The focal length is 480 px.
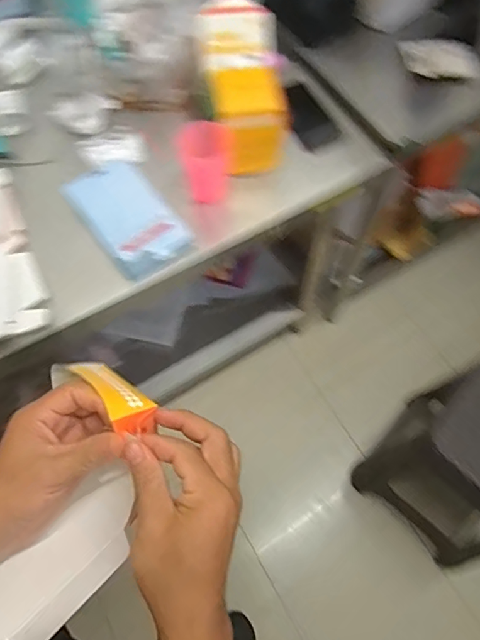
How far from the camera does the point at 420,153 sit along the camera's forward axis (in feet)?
4.722

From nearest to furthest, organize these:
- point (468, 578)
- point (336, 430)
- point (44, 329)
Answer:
point (44, 329)
point (468, 578)
point (336, 430)

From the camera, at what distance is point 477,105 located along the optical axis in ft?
2.913

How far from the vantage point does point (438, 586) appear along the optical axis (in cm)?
125.9

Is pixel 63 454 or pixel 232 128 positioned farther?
pixel 232 128

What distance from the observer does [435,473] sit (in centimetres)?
129.1

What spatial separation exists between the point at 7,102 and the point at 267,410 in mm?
1066

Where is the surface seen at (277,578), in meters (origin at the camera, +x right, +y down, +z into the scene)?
(0.105, 0.730, 1.380)

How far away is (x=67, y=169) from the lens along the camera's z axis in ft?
2.718

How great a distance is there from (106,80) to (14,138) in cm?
20.1

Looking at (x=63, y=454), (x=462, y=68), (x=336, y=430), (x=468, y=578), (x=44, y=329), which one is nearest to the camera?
(x=63, y=454)

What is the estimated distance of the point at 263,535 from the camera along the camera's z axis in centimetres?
141.3

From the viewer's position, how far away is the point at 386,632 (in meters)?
1.273

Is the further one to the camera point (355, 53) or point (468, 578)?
point (468, 578)

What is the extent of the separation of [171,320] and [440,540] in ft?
3.055

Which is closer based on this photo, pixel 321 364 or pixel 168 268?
pixel 168 268

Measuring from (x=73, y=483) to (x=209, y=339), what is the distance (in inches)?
39.66

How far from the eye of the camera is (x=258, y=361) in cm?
157.2

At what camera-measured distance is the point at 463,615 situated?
3.980 feet

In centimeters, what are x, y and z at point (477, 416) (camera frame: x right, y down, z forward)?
(45.1, 18.4, 92.0)

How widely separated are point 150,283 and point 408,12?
76.8cm

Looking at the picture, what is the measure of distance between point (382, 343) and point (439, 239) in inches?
20.66

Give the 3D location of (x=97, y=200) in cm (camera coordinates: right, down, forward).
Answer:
(-24.0, -20.1, 81.4)
